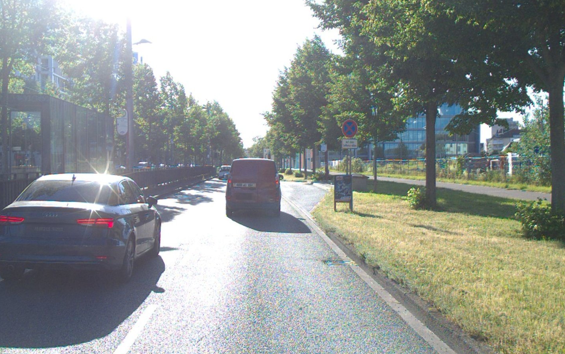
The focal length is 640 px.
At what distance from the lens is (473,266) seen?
29.5ft

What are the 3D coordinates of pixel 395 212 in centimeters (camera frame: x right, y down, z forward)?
(362, 109, 2074)

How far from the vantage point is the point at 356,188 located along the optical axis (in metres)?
35.7

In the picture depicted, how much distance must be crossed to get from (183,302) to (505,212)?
52.2 ft

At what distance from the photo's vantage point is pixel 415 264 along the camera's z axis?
907 cm

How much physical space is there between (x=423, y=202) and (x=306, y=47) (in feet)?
102

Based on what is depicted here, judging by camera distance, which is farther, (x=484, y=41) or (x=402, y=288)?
(x=484, y=41)

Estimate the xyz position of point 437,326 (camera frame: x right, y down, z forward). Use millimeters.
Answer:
(1543, 1417, 6435)

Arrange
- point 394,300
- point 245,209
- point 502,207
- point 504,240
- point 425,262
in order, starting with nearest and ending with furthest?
point 394,300, point 425,262, point 504,240, point 245,209, point 502,207

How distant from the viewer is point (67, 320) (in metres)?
6.41

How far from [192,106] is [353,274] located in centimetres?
4429

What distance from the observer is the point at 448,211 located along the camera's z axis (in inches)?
852

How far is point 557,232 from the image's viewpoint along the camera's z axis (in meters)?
14.1

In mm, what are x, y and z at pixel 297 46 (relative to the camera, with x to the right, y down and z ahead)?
(1476, -12461, 63980)

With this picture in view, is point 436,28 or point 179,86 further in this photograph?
point 179,86

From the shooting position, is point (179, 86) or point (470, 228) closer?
point (470, 228)

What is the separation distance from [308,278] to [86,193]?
331 centimetres

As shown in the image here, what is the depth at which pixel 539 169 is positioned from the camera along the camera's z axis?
38770 mm

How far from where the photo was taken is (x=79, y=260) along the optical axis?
23.5ft

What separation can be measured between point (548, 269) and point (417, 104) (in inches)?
627

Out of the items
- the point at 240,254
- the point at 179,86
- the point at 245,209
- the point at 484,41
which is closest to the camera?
the point at 240,254

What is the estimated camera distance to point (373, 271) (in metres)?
9.84

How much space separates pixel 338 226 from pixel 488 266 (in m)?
6.20
